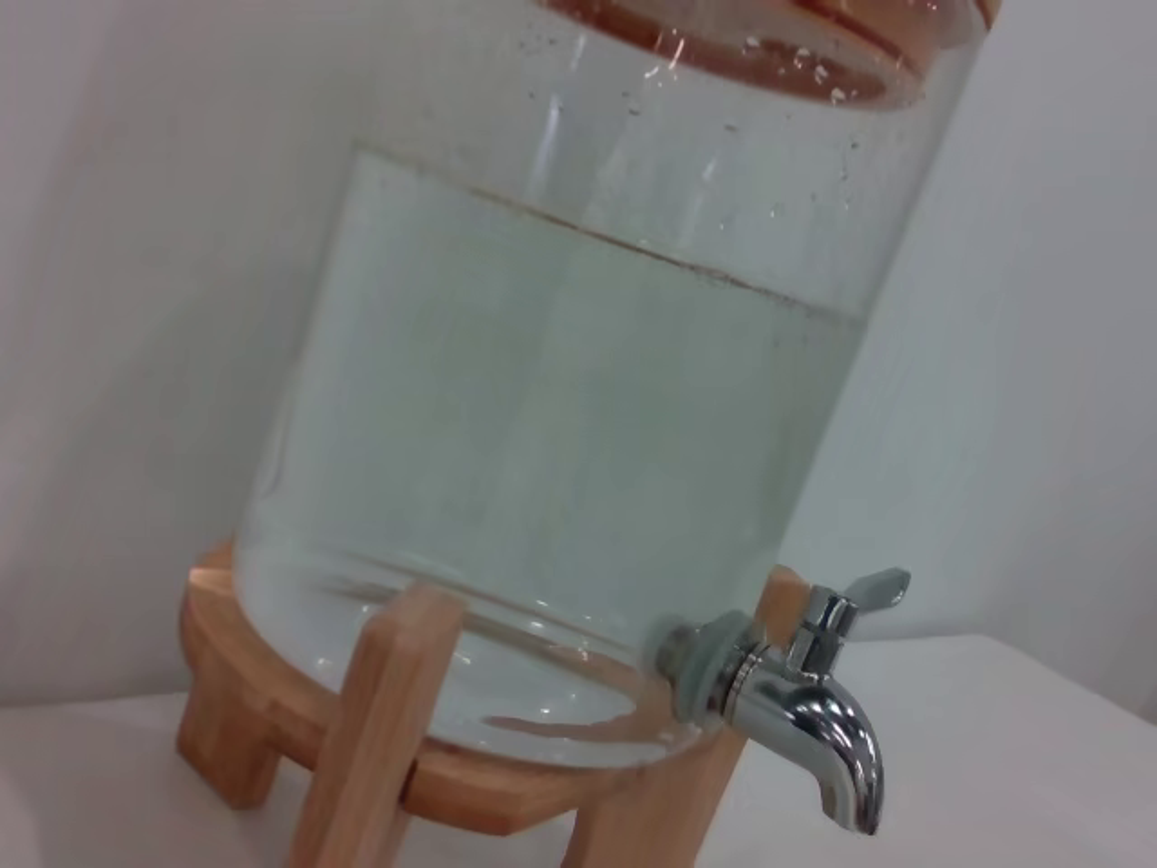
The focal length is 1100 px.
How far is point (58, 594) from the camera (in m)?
0.389
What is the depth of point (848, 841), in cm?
49.0
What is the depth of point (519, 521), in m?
0.274
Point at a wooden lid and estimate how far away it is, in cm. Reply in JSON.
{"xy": [841, 53], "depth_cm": 26.7}
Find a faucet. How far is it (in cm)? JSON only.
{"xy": [778, 695], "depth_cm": 27.1}
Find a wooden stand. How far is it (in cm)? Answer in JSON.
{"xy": [255, 713], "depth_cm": 25.4}
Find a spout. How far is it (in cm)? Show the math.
Location: (814, 724)
Edges: (797, 764), (855, 702)
Apparent size = sqrt((855 - 797)**2 + (764 - 702)**2) = 85 px
Real size ~ 2.1 cm
Depth = focal length * real size / apparent size = 1100 * 2.1 / 85 = 27.2 cm
